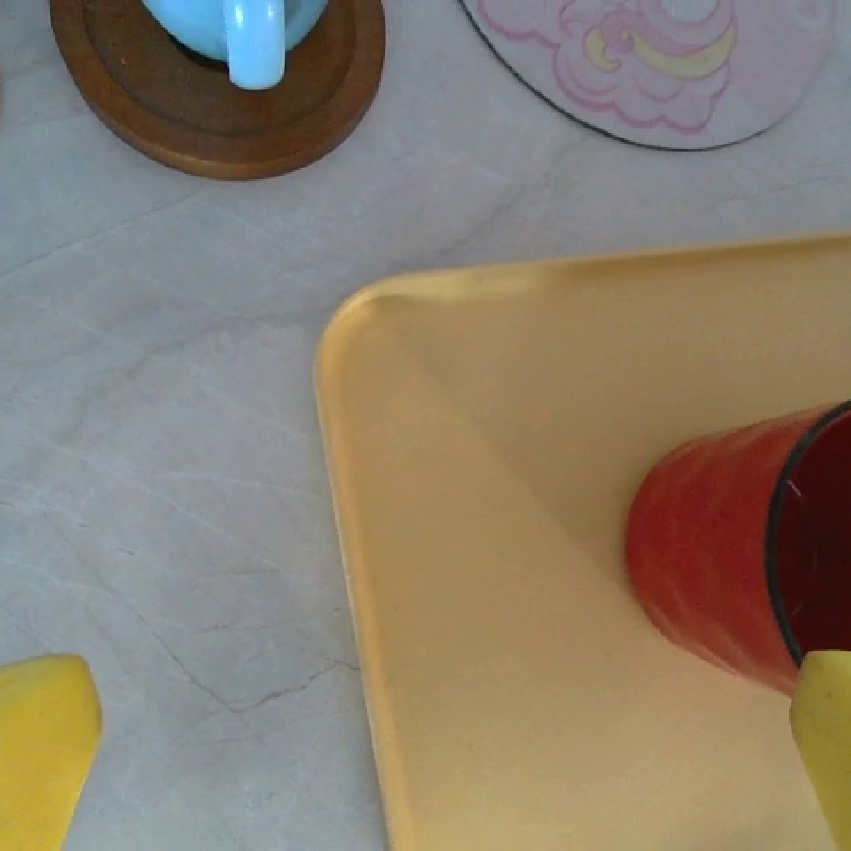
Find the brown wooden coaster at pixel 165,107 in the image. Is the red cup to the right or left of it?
right
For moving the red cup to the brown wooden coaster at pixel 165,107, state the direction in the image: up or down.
up
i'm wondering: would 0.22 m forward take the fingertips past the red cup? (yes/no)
yes
